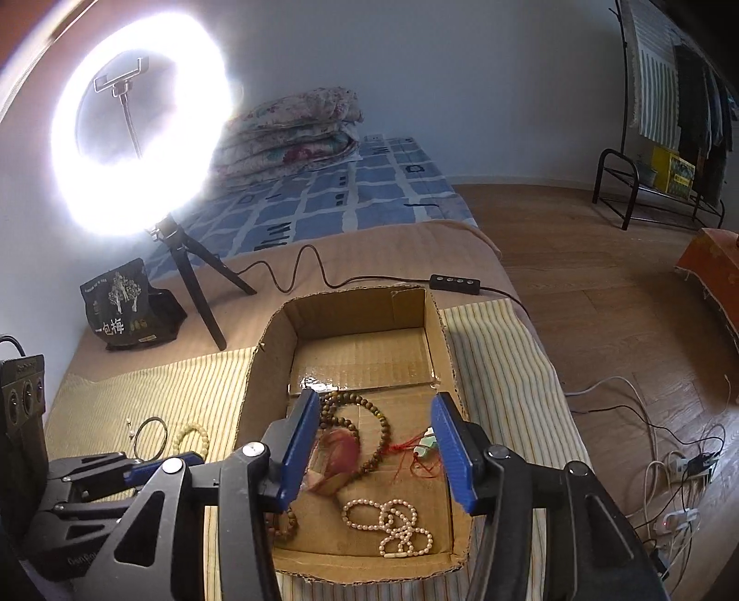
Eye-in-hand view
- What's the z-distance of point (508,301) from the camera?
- 333 mm.
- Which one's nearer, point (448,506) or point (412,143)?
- Point (448,506).
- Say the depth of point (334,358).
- 313 mm.
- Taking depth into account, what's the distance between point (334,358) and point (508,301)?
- 228 mm.
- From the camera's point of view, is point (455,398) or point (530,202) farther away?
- Point (530,202).
